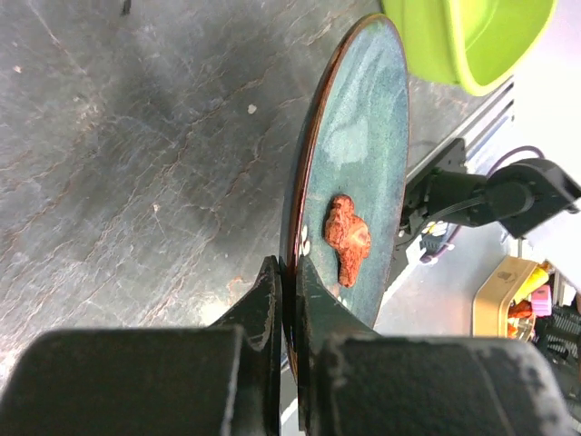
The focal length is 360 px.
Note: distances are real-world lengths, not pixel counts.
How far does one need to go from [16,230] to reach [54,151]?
0.144 ft

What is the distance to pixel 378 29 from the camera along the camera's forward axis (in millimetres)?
172

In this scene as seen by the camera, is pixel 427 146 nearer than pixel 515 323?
Yes

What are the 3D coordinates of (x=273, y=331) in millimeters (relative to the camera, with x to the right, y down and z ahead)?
(-5, 23, 74)

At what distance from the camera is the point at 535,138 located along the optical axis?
0.62 m

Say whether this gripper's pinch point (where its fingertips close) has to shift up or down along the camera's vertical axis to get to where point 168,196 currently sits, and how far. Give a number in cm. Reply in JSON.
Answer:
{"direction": "up", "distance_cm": 3.4}

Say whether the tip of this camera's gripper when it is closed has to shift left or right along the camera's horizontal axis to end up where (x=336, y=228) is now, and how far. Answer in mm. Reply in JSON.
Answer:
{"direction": "right", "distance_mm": 24}

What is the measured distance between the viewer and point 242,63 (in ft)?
0.81

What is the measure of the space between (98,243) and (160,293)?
0.177 feet

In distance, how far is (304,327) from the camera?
0.259 ft

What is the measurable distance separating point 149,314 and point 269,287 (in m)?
0.16

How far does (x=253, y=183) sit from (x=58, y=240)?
0.13 metres

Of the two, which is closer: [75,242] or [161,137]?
[75,242]

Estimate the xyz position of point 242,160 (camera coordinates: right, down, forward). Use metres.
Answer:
(-0.039, -0.043, 0.263)

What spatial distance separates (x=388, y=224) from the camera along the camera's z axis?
0.28 metres

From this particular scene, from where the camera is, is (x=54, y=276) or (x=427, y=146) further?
(x=427, y=146)

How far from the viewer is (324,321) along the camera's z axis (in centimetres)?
8.2

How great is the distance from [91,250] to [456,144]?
44.4cm

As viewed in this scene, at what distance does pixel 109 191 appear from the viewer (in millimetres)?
204

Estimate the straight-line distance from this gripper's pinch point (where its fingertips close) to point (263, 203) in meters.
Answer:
0.14

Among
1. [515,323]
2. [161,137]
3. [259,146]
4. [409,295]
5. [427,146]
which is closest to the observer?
[161,137]

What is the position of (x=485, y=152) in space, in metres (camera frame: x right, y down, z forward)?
(0.304, -0.107, 0.568)

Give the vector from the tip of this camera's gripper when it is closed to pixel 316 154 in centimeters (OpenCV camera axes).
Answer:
(1.2, -5.0, 1.9)

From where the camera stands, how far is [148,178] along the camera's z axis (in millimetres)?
218

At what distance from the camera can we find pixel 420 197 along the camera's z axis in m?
0.43

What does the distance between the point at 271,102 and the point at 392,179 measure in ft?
0.35

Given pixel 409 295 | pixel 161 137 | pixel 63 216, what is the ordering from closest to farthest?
pixel 63 216 → pixel 161 137 → pixel 409 295
